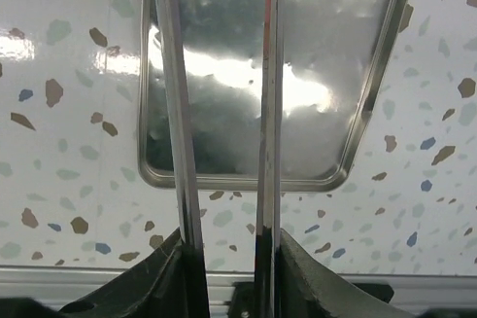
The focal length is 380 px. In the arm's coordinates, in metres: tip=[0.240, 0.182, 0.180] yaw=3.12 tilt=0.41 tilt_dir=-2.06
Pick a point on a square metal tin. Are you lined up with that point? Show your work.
Square metal tin: pixel (346, 0)
Spot straight below the gripper: (192, 106)
Error right in the image ≈ 0.115 m
Error up in the image ≈ 0.073 m
Image right, in the arm's axes = (cos(yaw), sin(yaw)) = (cos(3.12), sin(3.12)) = (-1.000, 0.022)
Image up, in the arm's axes = (-sin(yaw), cos(yaw)) = (-0.022, -1.000)
Move = error right × image right + error up × image up = 0.115 × (-1.000, 0.022) + 0.073 × (-0.022, -1.000) = (-0.117, -0.070) m
Target = tip + move = (0.240, 0.182) + (-0.117, -0.070) = (0.123, 0.112) m
Length of the move = √((-0.117)² + (-0.070)²) = 0.136 m
Lined up (within 0.02 m)? 0.136 ≥ 0.02, so no
